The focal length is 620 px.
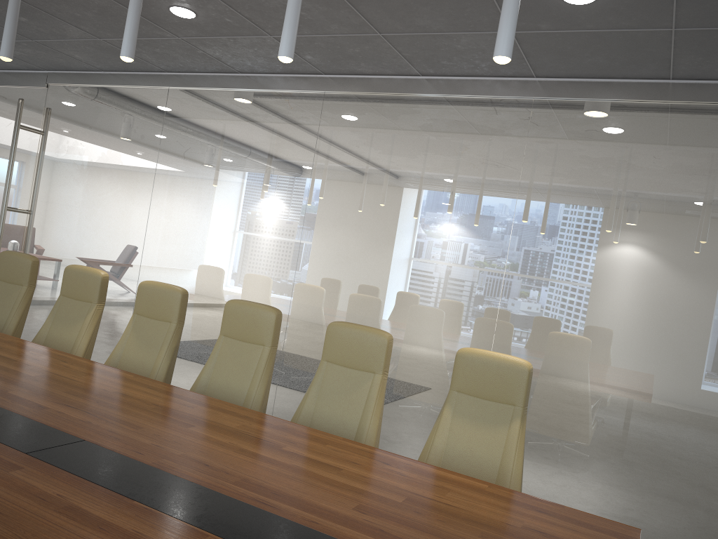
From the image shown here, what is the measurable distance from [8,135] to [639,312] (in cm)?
771

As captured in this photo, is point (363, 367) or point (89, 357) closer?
point (363, 367)

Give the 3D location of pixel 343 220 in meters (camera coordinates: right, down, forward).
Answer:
(-0.14, -0.46, 5.82)

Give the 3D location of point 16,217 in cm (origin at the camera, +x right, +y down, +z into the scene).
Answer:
(-433, -65, 786)

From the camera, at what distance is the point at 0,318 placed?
5.03 m

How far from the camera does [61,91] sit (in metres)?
7.64

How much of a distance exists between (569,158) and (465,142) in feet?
2.88

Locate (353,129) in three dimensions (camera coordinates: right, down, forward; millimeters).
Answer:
(-49, -1313, 5838)

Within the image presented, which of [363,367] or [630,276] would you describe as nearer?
[363,367]

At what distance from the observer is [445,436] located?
345 cm

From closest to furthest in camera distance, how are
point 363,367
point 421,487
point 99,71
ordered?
point 421,487, point 363,367, point 99,71

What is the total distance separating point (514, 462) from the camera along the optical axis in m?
3.26

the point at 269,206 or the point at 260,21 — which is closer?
the point at 260,21

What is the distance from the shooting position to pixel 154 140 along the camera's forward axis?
22.7 feet

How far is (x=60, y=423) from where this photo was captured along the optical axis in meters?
2.64

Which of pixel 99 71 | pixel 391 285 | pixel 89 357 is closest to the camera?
pixel 89 357

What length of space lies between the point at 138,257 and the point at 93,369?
11.2 ft

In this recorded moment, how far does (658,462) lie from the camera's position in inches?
180

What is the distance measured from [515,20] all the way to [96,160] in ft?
20.2

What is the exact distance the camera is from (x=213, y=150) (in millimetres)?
6552

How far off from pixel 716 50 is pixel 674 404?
2458mm

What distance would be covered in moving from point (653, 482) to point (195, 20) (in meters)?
5.03

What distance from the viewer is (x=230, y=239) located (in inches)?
251
